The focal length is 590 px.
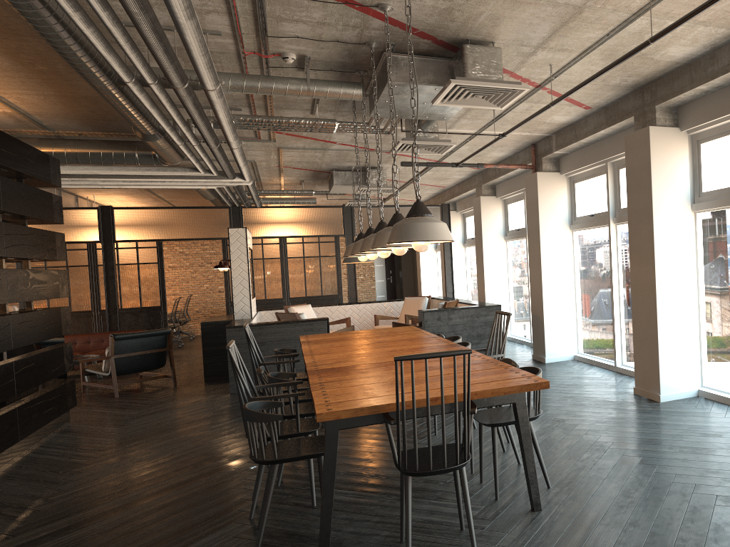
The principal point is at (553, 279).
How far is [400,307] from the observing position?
1147cm

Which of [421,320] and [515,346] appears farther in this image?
[515,346]

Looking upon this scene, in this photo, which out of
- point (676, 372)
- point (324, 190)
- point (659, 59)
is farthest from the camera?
point (324, 190)

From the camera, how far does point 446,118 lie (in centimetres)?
577

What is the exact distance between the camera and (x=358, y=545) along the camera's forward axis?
3.07m

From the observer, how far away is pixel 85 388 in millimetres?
8105

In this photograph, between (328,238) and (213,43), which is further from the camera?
(328,238)

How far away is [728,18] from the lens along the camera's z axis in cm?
426

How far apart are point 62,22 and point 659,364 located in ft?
16.4

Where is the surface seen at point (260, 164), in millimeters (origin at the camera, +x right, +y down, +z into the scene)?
(-4435, -1737, 8979)

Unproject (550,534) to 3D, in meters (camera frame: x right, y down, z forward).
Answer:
(-0.01, 1.33, 3.09)

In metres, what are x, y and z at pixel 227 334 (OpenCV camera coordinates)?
(-3.97, 0.67, 7.22)

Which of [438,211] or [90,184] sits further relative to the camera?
[438,211]

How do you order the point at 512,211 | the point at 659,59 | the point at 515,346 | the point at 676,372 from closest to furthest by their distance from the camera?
the point at 659,59, the point at 676,372, the point at 515,346, the point at 512,211

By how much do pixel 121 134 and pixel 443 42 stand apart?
15.0 feet

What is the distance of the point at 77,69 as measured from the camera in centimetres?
379

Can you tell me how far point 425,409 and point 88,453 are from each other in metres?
3.83

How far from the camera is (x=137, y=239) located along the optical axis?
10.3 metres

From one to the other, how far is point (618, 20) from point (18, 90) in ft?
16.7

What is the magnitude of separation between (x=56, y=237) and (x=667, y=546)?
6.68m

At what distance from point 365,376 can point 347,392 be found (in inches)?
18.0

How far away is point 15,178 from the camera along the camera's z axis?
557cm

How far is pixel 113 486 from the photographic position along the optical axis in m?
4.14
